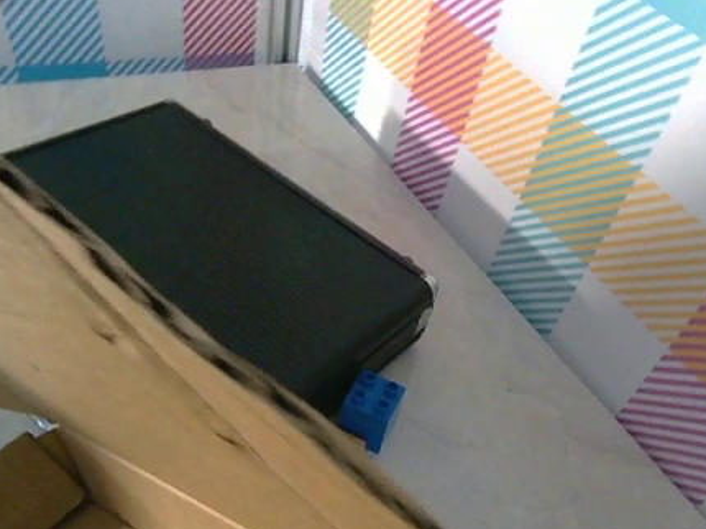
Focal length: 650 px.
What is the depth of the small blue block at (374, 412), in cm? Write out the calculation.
Actual span ~ 3.2 cm
Edge pixels: (345, 401), (392, 420)
Span in pixels = sqrt((392 - 345)**2 + (420 - 401)**2) = 51 px
Distance from the camera = focal length * actual span / span in pixels = 650 * 3.2 / 51 = 40.8 cm
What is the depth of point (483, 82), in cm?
53.3
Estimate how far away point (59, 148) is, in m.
0.471
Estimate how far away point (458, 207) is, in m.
0.603
